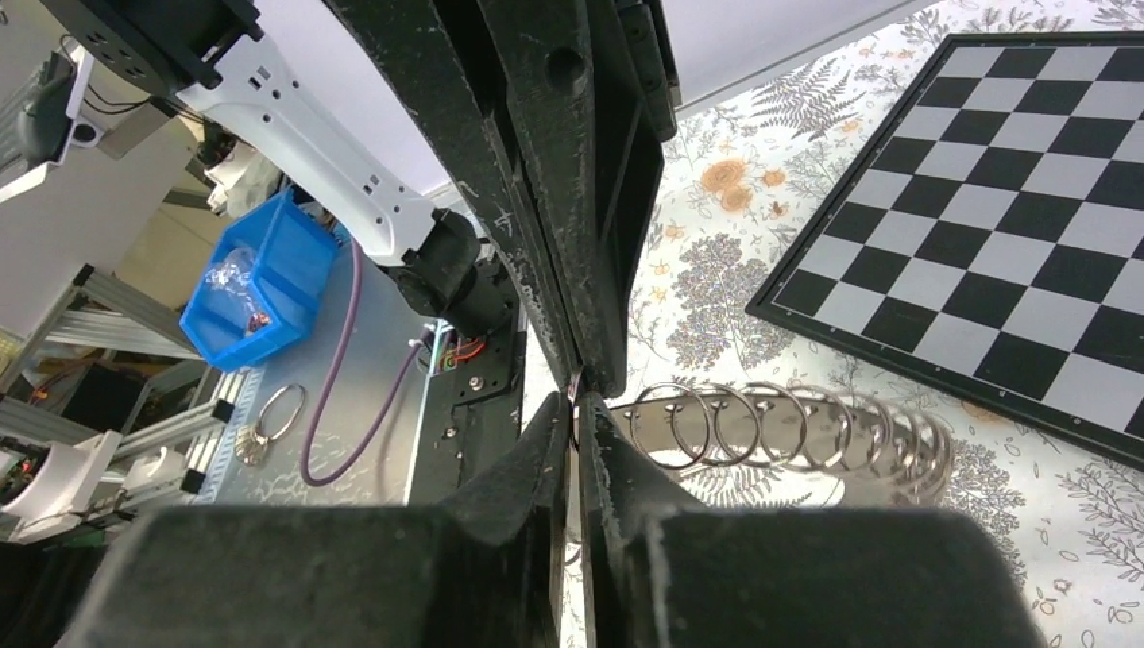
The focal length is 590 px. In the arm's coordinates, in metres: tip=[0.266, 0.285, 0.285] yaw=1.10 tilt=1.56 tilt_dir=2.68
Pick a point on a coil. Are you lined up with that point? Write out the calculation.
Coil: pixel (903, 471)
Where the gripper would land if lowered vertically: (807, 618)
Error right in the image ≈ 0.074 m
Error up in the image ≈ 0.078 m
Image right, in the arm's axes = (cos(yaw), sin(yaw)) = (cos(1.10), sin(1.10)) = (0.454, 0.891)
Image up, in the arm's axes = (-sin(yaw), cos(yaw)) = (-0.891, 0.454)
Move = error right * image right + error up * image up = 0.074 * (0.454, 0.891) + 0.078 * (-0.891, 0.454) = (-0.036, 0.101) m
Target = tip + move = (0.266, 0.285) + (-0.036, 0.101) = (0.230, 0.386) m
Distance to move = sqrt((-0.036)^2 + 0.101^2) = 0.107 m
Lined up (within 0.02 m)? 0.107 >= 0.02, so no
